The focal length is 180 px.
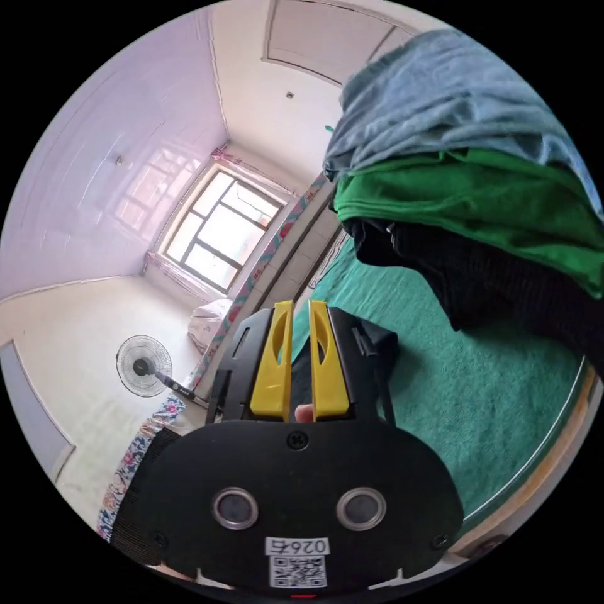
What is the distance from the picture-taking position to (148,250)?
8.160 ft

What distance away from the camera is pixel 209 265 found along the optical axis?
10.386ft

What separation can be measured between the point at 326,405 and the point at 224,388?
0.043 m

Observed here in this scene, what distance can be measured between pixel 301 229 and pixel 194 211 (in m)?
2.946

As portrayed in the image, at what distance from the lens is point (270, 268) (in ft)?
4.386

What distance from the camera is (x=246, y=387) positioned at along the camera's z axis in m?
0.065

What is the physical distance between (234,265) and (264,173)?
1.873 m

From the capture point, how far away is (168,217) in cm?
260.2

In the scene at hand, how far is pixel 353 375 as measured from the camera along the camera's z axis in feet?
0.229

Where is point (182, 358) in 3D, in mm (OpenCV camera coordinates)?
(-1545, 669, 1911)

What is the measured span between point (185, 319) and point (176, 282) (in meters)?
0.787

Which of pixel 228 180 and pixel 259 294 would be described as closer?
pixel 259 294

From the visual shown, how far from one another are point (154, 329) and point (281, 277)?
2.018m

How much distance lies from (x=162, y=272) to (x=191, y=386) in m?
2.539

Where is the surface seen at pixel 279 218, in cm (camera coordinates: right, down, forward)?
(-47.9, -172.3, 322.8)

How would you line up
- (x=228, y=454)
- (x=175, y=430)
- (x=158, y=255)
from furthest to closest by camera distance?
(x=158, y=255) > (x=175, y=430) > (x=228, y=454)

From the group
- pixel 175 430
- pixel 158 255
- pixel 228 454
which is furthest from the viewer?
pixel 158 255

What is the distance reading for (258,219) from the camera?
10.632 ft

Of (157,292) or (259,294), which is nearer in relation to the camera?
(259,294)

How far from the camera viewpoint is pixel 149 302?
2.278 m

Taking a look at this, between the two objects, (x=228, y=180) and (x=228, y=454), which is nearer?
(x=228, y=454)

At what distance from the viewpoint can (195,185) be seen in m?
2.621

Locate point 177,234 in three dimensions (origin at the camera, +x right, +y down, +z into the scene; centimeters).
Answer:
(-250.8, -141.2, 286.2)
